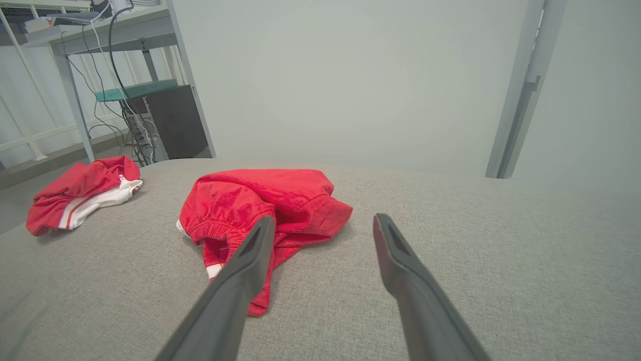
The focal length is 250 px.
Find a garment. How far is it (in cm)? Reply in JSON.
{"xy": [261, 200], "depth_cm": 24.8}
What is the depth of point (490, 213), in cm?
30.8
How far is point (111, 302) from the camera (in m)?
0.24
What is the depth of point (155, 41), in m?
1.28
